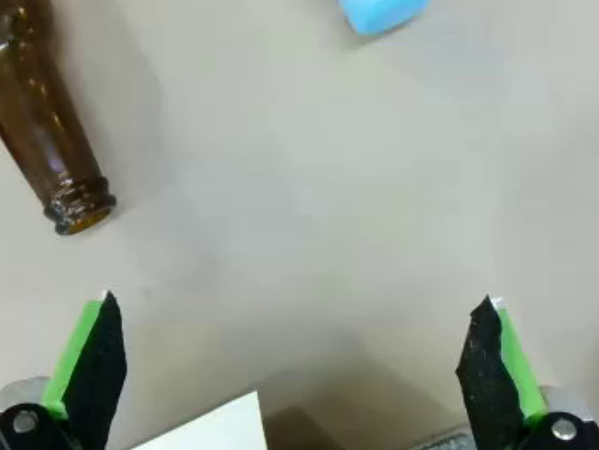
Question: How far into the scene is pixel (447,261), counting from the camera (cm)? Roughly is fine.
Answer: 24 cm

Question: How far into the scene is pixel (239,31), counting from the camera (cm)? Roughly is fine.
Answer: 24 cm

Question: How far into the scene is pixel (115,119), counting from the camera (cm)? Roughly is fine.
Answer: 25 cm

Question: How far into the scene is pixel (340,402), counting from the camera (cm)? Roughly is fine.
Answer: 24 cm

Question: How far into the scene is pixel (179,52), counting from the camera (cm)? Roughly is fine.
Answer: 25 cm

